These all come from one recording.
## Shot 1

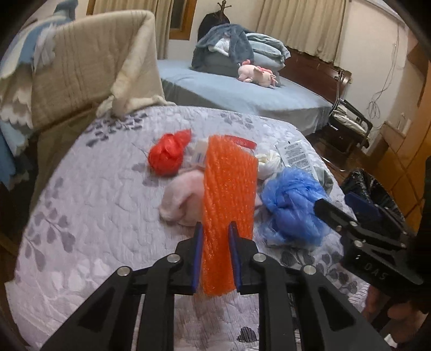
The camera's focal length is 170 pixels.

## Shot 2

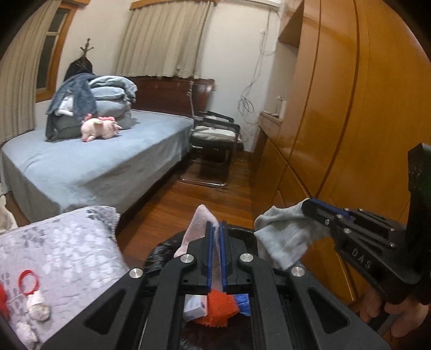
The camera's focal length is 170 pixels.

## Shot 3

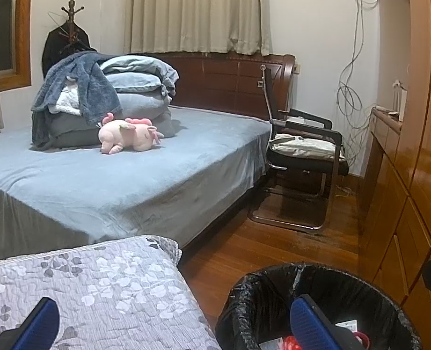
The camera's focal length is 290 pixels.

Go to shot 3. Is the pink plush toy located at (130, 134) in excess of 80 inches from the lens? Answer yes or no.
no
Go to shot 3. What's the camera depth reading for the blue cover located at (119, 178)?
Judging by eye, the blue cover located at (119, 178) is 38.8 inches from the camera.
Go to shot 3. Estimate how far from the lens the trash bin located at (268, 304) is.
The range from the camera to the trash bin located at (268, 304) is 18.1 inches.
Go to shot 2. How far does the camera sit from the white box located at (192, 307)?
Seen from the camera, the white box located at (192, 307) lies at a depth of 10.7 inches.
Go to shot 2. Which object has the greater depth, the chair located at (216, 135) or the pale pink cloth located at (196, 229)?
Out of the chair located at (216, 135) and the pale pink cloth located at (196, 229), the one further from the camera is the chair.
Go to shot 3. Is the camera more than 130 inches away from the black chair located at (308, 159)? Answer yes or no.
no
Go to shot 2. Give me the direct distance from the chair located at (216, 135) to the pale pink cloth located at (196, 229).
A straight line from the chair located at (216, 135) to the pale pink cloth located at (196, 229) would be 52.8 inches long.
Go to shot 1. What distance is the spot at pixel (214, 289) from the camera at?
The spot at pixel (214, 289) sits 4.3 inches from the camera.
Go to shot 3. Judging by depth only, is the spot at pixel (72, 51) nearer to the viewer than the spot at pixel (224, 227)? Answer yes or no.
no
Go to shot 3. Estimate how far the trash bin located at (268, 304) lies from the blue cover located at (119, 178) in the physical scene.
Measured in 3D, the distance from the blue cover located at (119, 178) to the trash bin located at (268, 304) is 28.3 inches.
